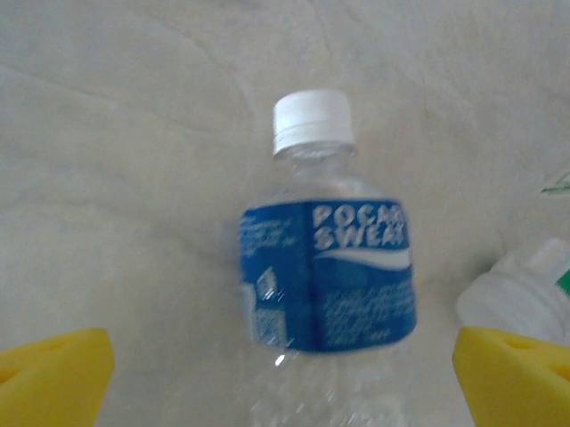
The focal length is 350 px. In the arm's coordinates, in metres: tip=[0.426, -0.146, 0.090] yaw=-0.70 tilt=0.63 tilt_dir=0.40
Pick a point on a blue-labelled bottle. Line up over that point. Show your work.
Blue-labelled bottle: pixel (325, 277)
Where the gripper would land: (264, 331)
Offset right in the image ≈ 0.014 m
Offset up in the image ≈ 0.017 m
Image right, in the arm's axes = (cos(yaw), sin(yaw)) = (cos(-0.70), sin(-0.70)) = (0.765, -0.644)
Image up, in the arm's axes = (-sin(yaw), cos(yaw)) = (0.644, 0.765)
Move = offset right * image right + offset up * image up = 0.014 * (0.765, -0.644) + 0.017 * (0.644, 0.765) = (0.022, 0.004) m
New position = tip + move = (0.426, -0.146) + (0.022, 0.004) = (0.448, -0.142) m
Distance to move = sqrt(0.022^2 + 0.004^2) = 0.022 m
Already lined up (within 0.02 m)? 0.022 >= 0.02, so no
